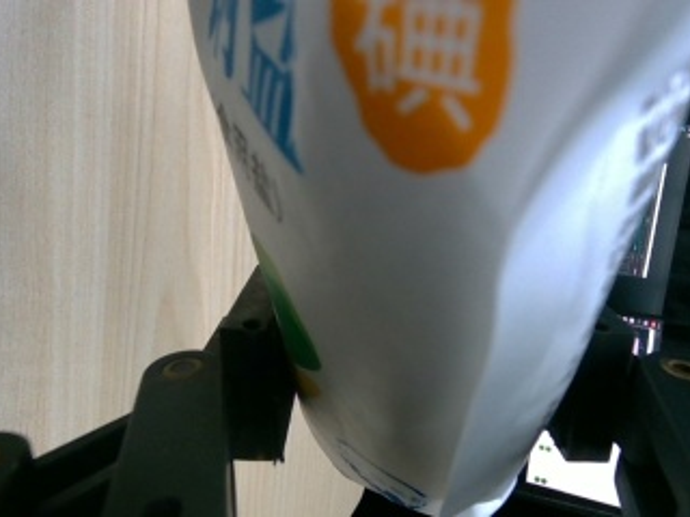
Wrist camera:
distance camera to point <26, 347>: 6.0 inches
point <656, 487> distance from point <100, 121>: 7.3 inches
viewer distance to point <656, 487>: 2.5 inches
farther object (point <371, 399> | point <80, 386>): point <80, 386>
